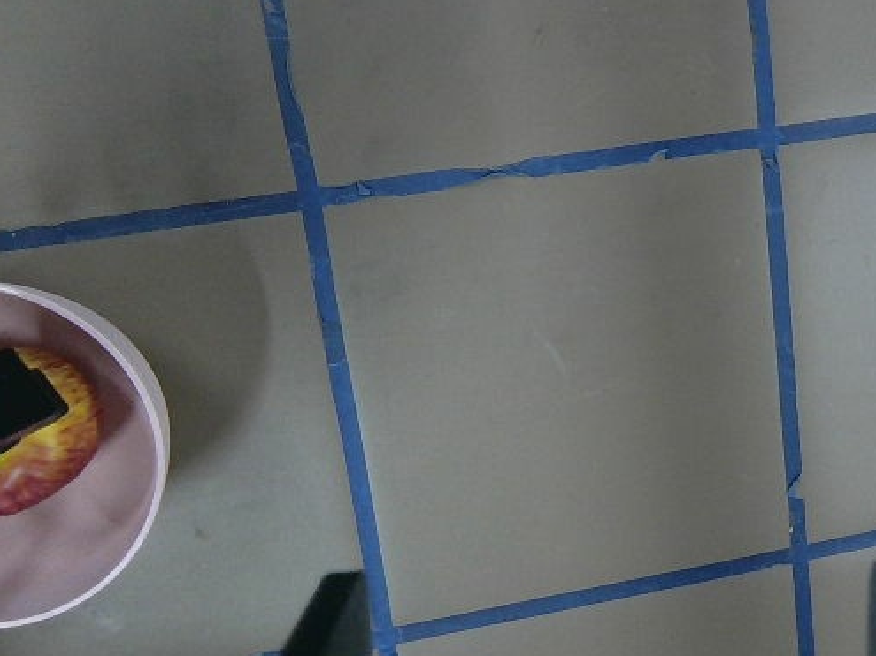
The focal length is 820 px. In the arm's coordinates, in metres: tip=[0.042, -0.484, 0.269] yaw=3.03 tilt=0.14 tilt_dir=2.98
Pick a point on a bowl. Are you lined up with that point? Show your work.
Bowl: at (59, 550)
Where the gripper would land: (506, 352)
Gap right in the image ~ -0.220 m
Gap up in the image ~ -0.086 m
Image right, in the arm's axes = (cos(yaw), sin(yaw)) = (cos(3.03), sin(3.03)) = (-0.994, 0.111)
Image up, in the arm's axes = (-sin(yaw), cos(yaw)) = (-0.111, -0.994)
Move = gap right * image right + gap up * image up = -0.220 * (-0.994, 0.111) + (-0.086) * (-0.111, -0.994) = (0.228, 0.061) m
New position = tip + move = (0.042, -0.484) + (0.228, 0.061) = (0.270, -0.423) m
Length of the move = sqrt(0.228**2 + 0.061**2) = 0.236 m
Lined up (within 0.02 m)? 0.236 >= 0.02, so no
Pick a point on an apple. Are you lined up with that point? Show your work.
Apple: at (50, 457)
Where the gripper would land: (506, 352)
Gap right in the image ~ -0.201 m
Gap up in the image ~ -0.028 m
Image right, in the arm's axes = (cos(yaw), sin(yaw)) = (cos(3.03), sin(3.03)) = (-0.994, 0.111)
Image up, in the arm's axes = (-sin(yaw), cos(yaw)) = (-0.111, -0.994)
Move = gap right * image right + gap up * image up = -0.201 * (-0.994, 0.111) + (-0.028) * (-0.111, -0.994) = (0.203, 0.006) m
New position = tip + move = (0.042, -0.484) + (0.203, 0.006) = (0.245, -0.478) m
Length of the move = sqrt(0.203**2 + 0.006**2) = 0.203 m
Lined up (within 0.02 m)? 0.203 >= 0.02, so no
